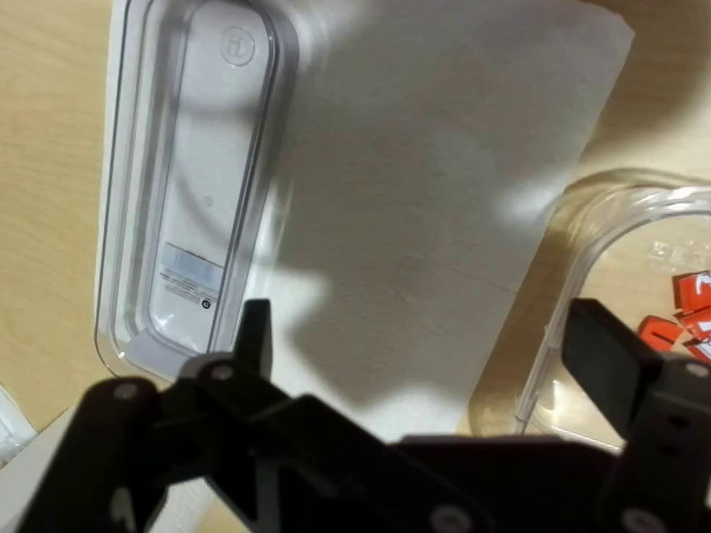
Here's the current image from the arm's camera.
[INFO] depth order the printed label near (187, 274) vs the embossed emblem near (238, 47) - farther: the printed label
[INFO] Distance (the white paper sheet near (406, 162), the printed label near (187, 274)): 17 cm
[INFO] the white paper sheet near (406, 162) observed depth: 30 cm
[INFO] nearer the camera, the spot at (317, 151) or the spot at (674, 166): the spot at (674, 166)
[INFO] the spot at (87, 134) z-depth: 36 cm
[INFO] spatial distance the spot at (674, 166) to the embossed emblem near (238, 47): 24 cm
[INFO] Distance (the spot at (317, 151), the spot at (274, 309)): 11 cm
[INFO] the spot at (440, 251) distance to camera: 32 cm
